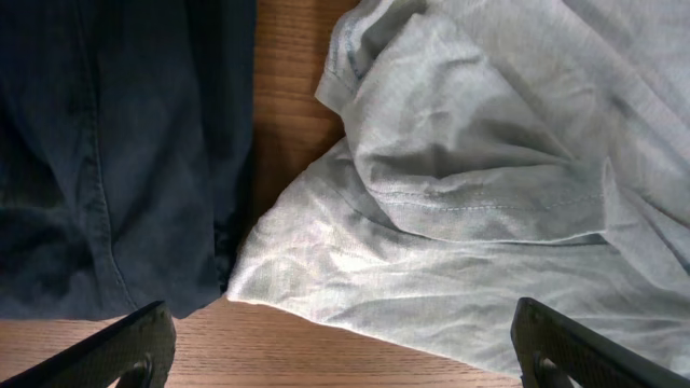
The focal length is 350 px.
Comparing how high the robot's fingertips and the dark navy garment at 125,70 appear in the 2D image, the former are lower.
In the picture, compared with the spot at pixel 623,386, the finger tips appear higher.
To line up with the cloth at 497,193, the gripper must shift right.
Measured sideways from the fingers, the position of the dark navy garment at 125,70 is 0.079 m to the left.
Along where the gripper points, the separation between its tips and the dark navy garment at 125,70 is 0.062 m.
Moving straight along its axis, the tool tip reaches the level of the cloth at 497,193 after 0.075 m.
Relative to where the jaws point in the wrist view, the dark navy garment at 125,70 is 0.057 m up.
